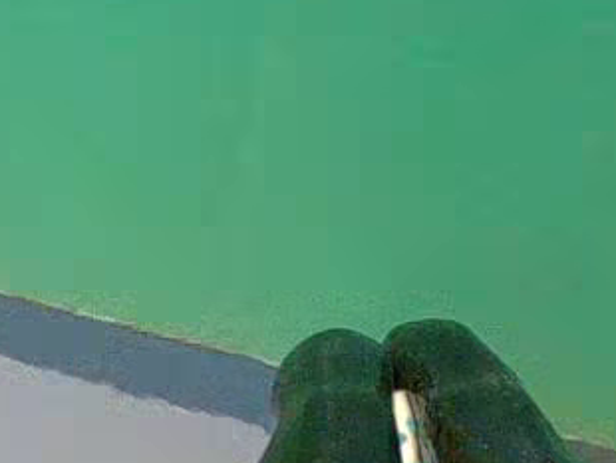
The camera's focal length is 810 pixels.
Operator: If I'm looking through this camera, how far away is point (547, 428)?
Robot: 2.9 inches
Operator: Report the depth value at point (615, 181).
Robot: 6.2 inches
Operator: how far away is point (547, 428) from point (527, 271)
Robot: 3.9 inches
